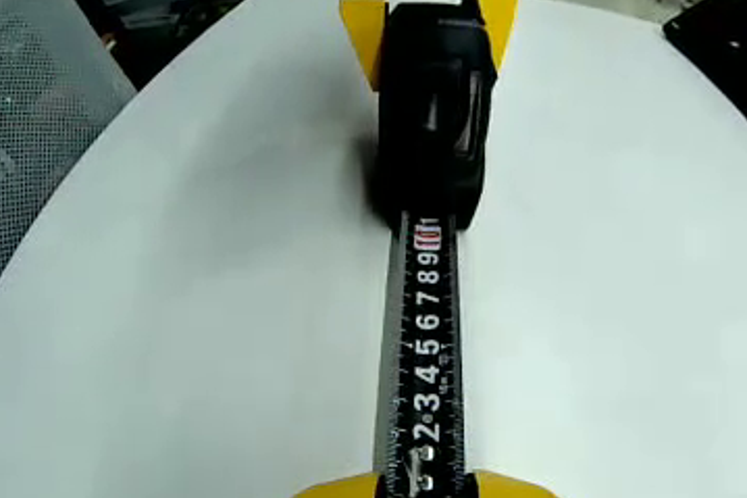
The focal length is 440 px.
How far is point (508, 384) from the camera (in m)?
0.154
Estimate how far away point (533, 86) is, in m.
0.307
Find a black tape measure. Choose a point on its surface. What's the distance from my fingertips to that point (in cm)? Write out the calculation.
Where the fingertips would meet: pixel (440, 457), depth: about 12.5 cm
Black tape measure: pixel (425, 440), depth: about 12.5 cm
Forward = object depth - fingertip depth = 12.5 - 12.5 = 0.0 cm
Right of the fingertips: about -0.5 cm
Down from the fingertips: about -0.6 cm
Straight-line distance = sqrt(forward^2 + right^2 + down^2) = sqrt(0.0^2 + (-0.5)^2 + (-0.6)^2) = 0.8 cm
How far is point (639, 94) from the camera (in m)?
0.318
